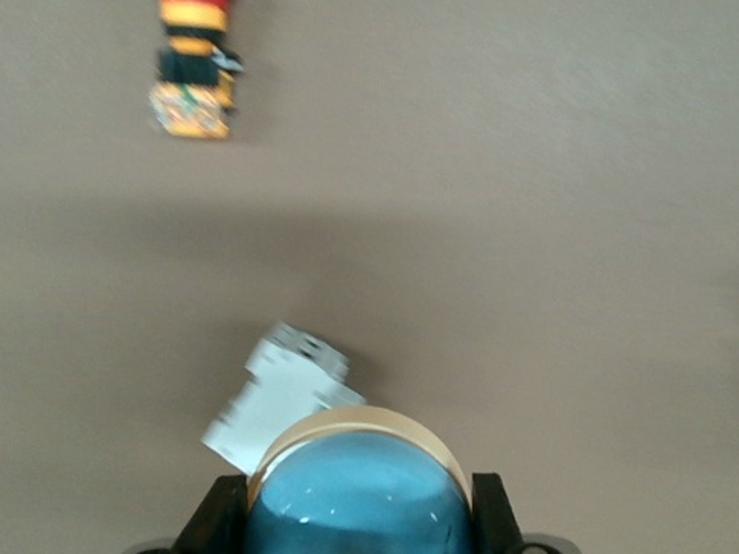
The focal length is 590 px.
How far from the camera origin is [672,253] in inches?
12.36

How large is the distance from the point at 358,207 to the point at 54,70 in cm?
18.1

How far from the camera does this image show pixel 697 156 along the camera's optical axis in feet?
0.991

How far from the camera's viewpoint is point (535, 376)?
0.337 metres

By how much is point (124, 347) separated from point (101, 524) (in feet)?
0.410

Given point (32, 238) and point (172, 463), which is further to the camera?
point (172, 463)

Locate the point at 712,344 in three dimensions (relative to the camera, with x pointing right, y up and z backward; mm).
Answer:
(194, -38, -322)

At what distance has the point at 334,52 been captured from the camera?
311 mm

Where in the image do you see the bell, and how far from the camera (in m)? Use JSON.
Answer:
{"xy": [361, 519], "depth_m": 0.131}

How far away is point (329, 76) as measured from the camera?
314 millimetres

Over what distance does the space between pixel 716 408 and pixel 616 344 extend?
72 millimetres

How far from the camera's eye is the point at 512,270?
0.325 meters

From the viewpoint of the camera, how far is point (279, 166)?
32.6 cm

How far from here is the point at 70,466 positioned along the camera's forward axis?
0.379 meters

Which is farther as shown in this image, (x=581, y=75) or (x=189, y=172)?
(x=189, y=172)

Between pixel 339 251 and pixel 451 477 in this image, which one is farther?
pixel 339 251

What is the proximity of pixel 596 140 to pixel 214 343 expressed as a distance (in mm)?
243

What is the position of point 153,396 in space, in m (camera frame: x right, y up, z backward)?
(-0.131, -0.073, -0.363)
